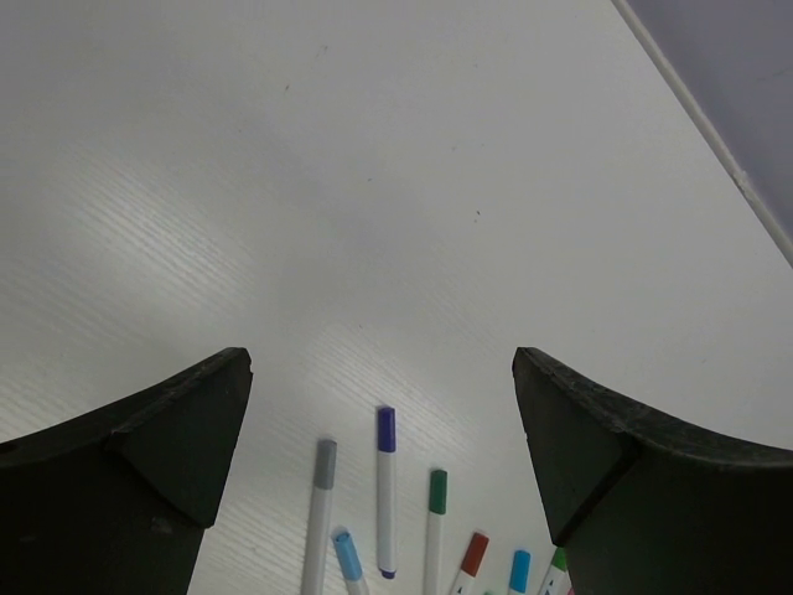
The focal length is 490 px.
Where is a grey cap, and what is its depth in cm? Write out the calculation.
Location: (326, 449)
Edge pixels: (323, 489), (327, 440)
Size in pixels = sqrt((327 - 323)**2 + (489 - 440)**2) = 49 px
True size ~ 3.2 cm
Distance = focal length * true size / size in pixels = 490 * 3.2 / 49 = 32.0 cm
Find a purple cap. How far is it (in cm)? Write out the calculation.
Location: (387, 415)
Edge pixels: (385, 407), (387, 451)
Size in pixels = sqrt((387 - 385)**2 + (451 - 407)**2) = 44 px
True size ~ 3.2 cm
Distance = focal length * true size / size in pixels = 490 * 3.2 / 44 = 35.6 cm
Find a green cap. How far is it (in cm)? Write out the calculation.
Location: (439, 476)
Edge pixels: (437, 513), (439, 469)
Size in pixels = sqrt((439 - 437)**2 + (513 - 469)**2) = 44 px
True size ~ 3.3 cm
Distance = focal length * true size / size in pixels = 490 * 3.3 / 44 = 36.8 cm
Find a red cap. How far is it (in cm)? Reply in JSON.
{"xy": [477, 546], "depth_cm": 38.1}
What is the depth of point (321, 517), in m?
0.326
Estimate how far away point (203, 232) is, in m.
0.298
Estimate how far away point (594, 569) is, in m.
0.093
